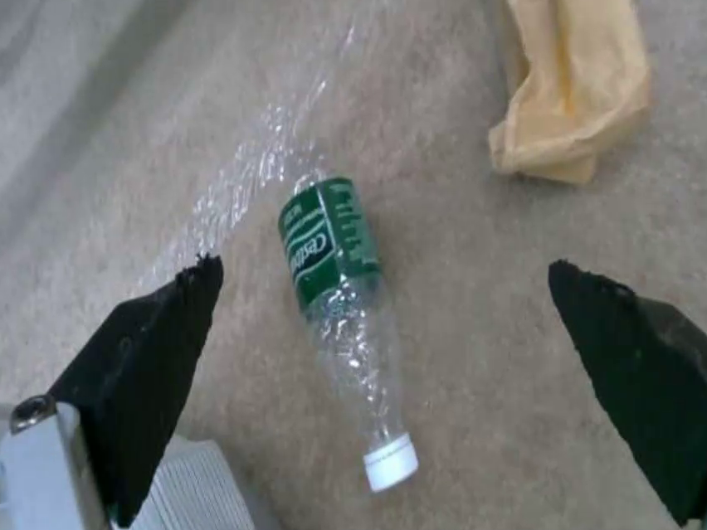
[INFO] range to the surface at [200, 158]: 38 cm
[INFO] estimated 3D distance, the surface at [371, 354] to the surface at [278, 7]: 26 cm
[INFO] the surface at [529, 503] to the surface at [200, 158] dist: 34 cm
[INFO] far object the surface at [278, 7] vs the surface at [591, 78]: the surface at [278, 7]
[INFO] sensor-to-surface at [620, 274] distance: 25 cm
